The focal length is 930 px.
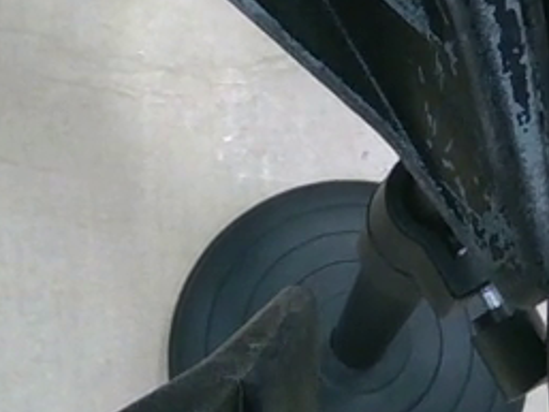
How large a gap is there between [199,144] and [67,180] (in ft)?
0.143

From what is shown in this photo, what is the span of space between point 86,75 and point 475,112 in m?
0.248

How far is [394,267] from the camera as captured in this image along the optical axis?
0.170 m

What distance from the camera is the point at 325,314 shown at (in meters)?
0.290

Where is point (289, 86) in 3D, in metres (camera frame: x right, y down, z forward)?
(0.006, -0.042, 0.331)

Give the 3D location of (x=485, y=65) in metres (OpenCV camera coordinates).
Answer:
(0.022, -0.015, 0.094)

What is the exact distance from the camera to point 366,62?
123 millimetres

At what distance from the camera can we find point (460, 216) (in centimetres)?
11.5

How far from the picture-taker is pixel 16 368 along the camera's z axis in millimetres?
296

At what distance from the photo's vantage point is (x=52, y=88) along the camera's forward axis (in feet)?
1.078

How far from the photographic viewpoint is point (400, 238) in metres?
0.159

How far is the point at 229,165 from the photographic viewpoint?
0.320 meters

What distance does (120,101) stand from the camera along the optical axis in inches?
12.90

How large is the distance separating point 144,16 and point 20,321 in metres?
0.113

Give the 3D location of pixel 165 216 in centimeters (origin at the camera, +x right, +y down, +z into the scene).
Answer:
(-3.4, 0.3, 31.3)

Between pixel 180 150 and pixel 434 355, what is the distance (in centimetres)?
11.0

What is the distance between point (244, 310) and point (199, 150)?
0.061 meters

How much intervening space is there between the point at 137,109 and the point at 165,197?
3.3cm
